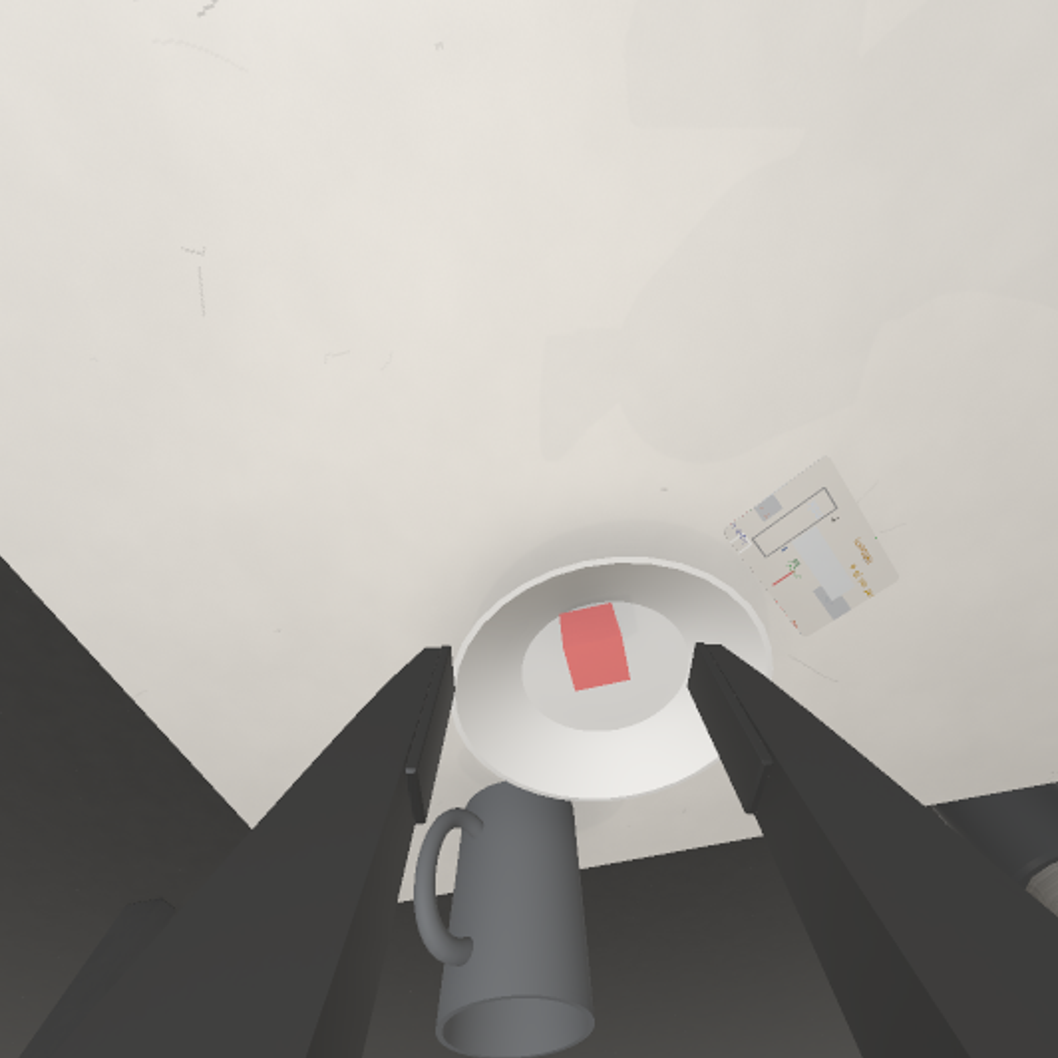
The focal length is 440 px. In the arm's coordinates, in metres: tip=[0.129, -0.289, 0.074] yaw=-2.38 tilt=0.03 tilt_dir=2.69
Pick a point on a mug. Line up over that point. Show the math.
Mug: at (508, 927)
Spot straight below the gripper: (551, 513)
Gap right in the picture ≈ -0.021 m
Gap up in the picture ≈ -0.182 m
Picture right, in the arm's axes = (cos(yaw), sin(yaw)) = (cos(-2.38), sin(-2.38)) = (-0.724, -0.690)
Picture up, in the arm's axes = (-sin(yaw), cos(yaw)) = (0.690, -0.724)
Move = gap right × picture right + gap up × picture up = -0.021 × (-0.724, -0.690) + (-0.182) × (0.690, -0.724) = (-0.110, 0.146) m
New position = tip + move = (0.129, -0.289) + (-0.110, 0.146) = (0.019, -0.143) m
Length of the move = √((-0.110)² + 0.146²) = 0.183 m
Lined up to begin with (within 0.02 m)? 0.183 ≥ 0.02, so no
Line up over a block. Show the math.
Block: at (593, 647)
Spot straight below the gripper: (551, 513)
Gap right in the picture ≈ 0.017 m
Gap up in the picture ≈ -0.051 m
Picture right, in the arm's axes = (cos(yaw), sin(yaw)) = (cos(-2.38), sin(-2.38)) = (-0.724, -0.690)
Picture up, in the arm's axes = (-sin(yaw), cos(yaw)) = (0.690, -0.724)
Move = gap right × picture right + gap up × picture up = 0.017 × (-0.724, -0.690) + (-0.051) × (0.690, -0.724) = (-0.047, 0.025) m
New position = tip + move = (0.129, -0.289) + (-0.047, 0.025) = (0.082, -0.264) m
Length of the move = √((-0.047)² + 0.025²) = 0.053 m
Lined up to begin with (within 0.02 m)? 0.053 ≥ 0.02, so no
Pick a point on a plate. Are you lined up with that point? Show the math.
Plate: at (611, 722)
Spot straight below the gripper: (551, 513)
Gap right in the picture ≈ 0.037 m
Gap up in the picture ≈ -0.128 m
Picture right, in the arm's axes = (cos(yaw), sin(yaw)) = (cos(-2.38), sin(-2.38)) = (-0.724, -0.690)
Picture up, in the arm's axes = (-sin(yaw), cos(yaw)) = (0.690, -0.724)
Move = gap right × picture right + gap up × picture up = 0.037 × (-0.724, -0.690) + (-0.128) × (0.690, -0.724) = (-0.115, 0.067) m
New position = tip + move = (0.129, -0.289) + (-0.115, 0.067) = (0.014, -0.222) m
Length of the move = √((-0.115)² + 0.067²) = 0.133 m
Lined up (within 0.02 m)? 0.133 ≥ 0.02, so no
